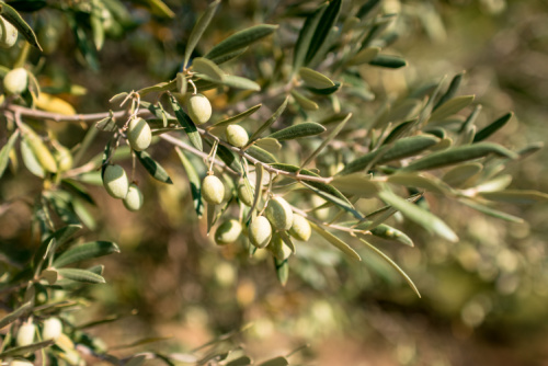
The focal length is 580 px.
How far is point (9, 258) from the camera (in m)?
0.478
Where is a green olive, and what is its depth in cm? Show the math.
Location: (139, 134)
Edges: (137, 118), (140, 150)
Span in the image = √((140 − 137)² + (150 − 118)²) = 32 px
Real span ≈ 1.8 cm
Depth = focal length × real span ÷ span in the image = 580 × 1.8 ÷ 32 = 32.6 cm
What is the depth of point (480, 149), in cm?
29.3
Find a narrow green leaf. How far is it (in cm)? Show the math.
Location: (459, 156)
Edges: (402, 169), (516, 153)
Span in the image = √((516 − 402)² + (169 − 153)²) = 115 px
Real span ≈ 5.9 cm
Depth = focal length × real span ÷ span in the image = 580 × 5.9 ÷ 115 = 29.8 cm
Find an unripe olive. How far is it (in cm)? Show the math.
Location: (115, 181)
Edges: (111, 166), (121, 197)
Span in the image = √((121 − 111)² + (197 − 166)²) = 33 px
Real span ≈ 2.0 cm
Depth = focal length × real span ÷ span in the image = 580 × 2.0 ÷ 33 = 35.2 cm
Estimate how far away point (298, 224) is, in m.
0.350
